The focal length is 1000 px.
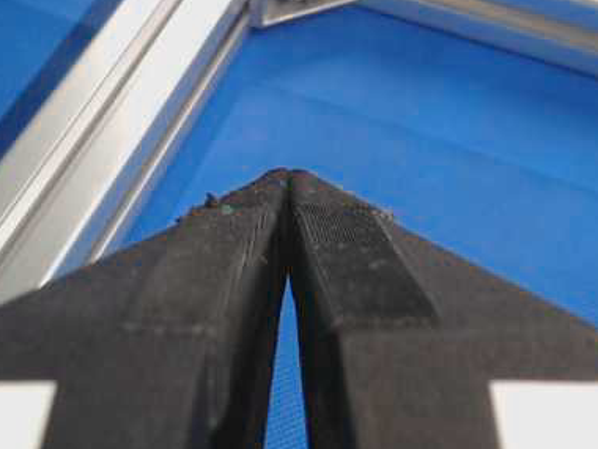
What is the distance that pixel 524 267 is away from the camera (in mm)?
275

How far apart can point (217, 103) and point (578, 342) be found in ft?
0.77

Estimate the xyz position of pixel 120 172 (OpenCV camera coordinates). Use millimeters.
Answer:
(-45, -13, 251)

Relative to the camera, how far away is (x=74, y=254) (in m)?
0.24

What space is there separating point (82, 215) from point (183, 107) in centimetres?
5.9

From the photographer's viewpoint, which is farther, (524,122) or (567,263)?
(524,122)

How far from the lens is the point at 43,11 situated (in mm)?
319

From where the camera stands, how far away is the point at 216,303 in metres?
0.09

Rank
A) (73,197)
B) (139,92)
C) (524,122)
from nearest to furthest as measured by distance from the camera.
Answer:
(73,197) < (139,92) < (524,122)

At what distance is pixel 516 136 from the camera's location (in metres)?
0.30

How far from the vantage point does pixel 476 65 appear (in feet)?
1.05

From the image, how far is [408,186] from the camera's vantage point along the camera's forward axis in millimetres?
289

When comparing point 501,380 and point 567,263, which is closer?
point 501,380

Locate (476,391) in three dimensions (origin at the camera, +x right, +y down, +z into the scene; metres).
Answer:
(0.012, 0.012, 0.072)

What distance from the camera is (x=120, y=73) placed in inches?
10.83

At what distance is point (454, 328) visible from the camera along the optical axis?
3.12 inches

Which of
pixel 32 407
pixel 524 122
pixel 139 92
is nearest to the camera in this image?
pixel 32 407

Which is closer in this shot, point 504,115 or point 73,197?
point 73,197

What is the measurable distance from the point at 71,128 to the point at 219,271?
17.4 cm

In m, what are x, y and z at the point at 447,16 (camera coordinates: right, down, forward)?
(0.048, -0.067, 0.321)

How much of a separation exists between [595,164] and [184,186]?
12.2 centimetres
